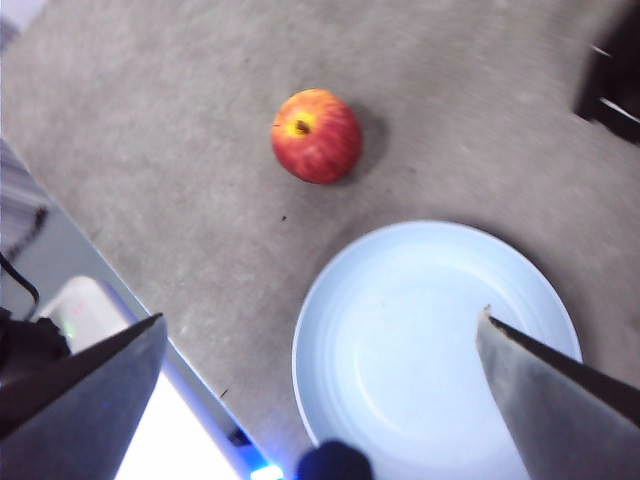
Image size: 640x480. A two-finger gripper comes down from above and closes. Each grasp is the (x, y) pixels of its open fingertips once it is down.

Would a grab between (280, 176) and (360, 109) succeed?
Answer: Yes

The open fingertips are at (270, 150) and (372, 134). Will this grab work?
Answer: Yes

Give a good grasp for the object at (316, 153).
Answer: [[276, 176], [362, 107]]

